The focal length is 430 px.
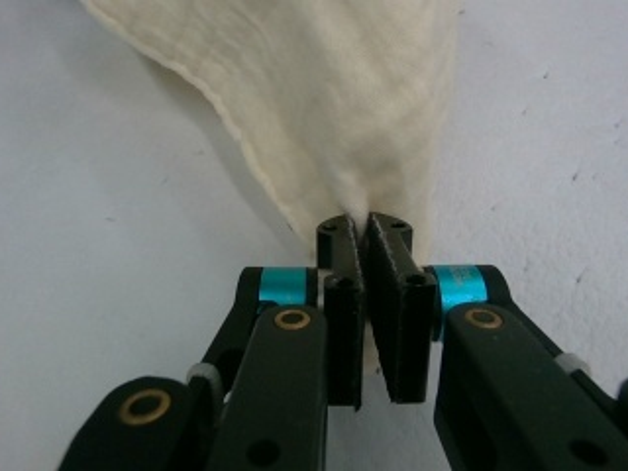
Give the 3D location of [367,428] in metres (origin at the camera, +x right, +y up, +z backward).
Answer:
(0.012, -0.045, -0.098)

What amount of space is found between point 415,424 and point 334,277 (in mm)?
46

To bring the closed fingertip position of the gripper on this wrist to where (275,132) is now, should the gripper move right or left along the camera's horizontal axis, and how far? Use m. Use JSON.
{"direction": "left", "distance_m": 0.020}

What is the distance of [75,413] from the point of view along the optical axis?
0.10m

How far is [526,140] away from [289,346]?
0.11 meters

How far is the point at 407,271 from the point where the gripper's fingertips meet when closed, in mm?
36

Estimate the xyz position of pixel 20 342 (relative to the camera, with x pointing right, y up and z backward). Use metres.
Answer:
(-0.079, -0.029, -0.115)

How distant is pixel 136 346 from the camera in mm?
112

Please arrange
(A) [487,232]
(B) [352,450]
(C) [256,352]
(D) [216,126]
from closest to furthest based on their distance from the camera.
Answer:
(C) [256,352] < (B) [352,450] < (A) [487,232] < (D) [216,126]

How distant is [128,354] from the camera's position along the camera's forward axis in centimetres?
11.1

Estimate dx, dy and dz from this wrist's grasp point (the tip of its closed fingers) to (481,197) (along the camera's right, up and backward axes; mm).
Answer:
(40, 18, -12)

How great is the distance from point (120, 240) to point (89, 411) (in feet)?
0.15

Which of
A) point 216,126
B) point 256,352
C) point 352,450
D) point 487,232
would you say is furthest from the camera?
point 216,126

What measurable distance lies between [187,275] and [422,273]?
0.07m

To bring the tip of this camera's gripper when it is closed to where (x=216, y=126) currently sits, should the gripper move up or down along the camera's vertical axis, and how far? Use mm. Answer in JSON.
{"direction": "up", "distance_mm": 42}

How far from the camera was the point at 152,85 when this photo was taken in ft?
0.51

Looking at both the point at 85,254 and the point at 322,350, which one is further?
the point at 85,254

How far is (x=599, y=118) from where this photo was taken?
0.445 ft

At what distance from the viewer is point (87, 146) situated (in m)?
0.14

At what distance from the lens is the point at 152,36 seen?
15.2 cm

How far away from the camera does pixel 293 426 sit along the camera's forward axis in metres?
0.05

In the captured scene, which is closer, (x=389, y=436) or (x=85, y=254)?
(x=389, y=436)

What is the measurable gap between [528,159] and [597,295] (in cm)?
4.4

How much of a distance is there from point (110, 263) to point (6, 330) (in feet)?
0.10

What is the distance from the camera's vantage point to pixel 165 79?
156mm

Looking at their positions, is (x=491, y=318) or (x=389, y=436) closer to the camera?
(x=491, y=318)

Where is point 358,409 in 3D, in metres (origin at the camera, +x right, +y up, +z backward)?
(0.010, -0.038, -0.094)
